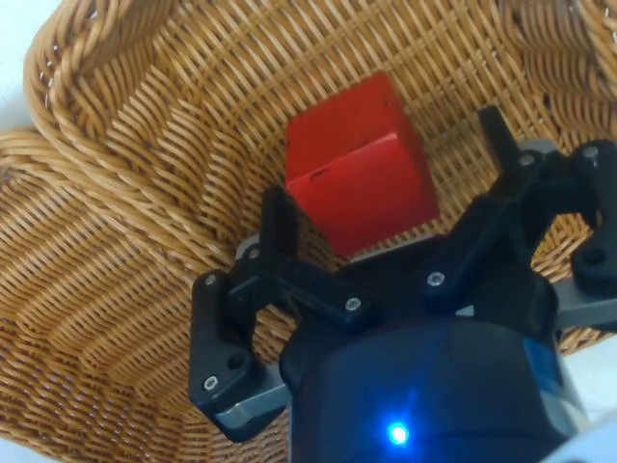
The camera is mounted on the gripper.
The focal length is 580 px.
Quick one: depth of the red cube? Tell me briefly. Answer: Depth: 23.2 cm.
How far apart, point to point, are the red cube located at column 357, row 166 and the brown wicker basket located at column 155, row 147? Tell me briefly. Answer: About 8.5 cm apart.
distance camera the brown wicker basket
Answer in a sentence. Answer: It's roughly 24.5 cm from the lens.
